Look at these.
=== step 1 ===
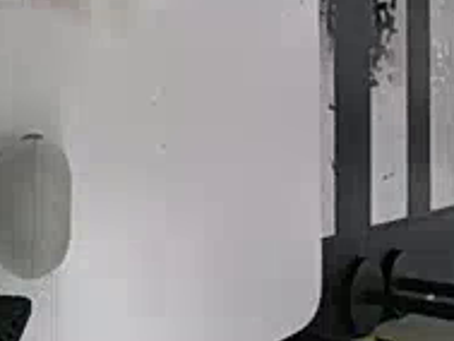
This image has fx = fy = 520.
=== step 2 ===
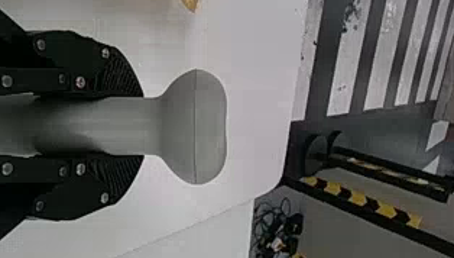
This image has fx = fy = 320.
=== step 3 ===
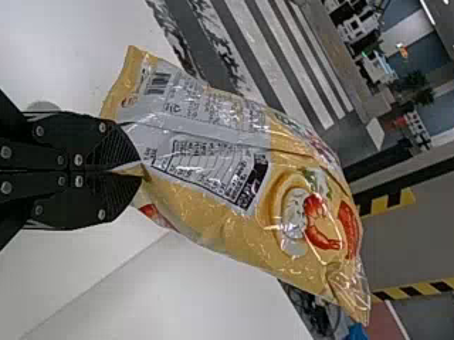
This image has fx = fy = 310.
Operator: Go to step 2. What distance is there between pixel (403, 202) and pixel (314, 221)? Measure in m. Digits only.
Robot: 0.64
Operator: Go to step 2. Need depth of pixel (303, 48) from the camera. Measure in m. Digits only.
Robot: 1.90
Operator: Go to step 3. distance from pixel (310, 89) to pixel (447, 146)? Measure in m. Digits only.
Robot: 2.09
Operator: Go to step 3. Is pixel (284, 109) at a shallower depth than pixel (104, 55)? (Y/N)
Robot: N.
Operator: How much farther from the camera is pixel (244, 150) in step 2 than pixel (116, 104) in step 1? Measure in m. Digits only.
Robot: 0.16
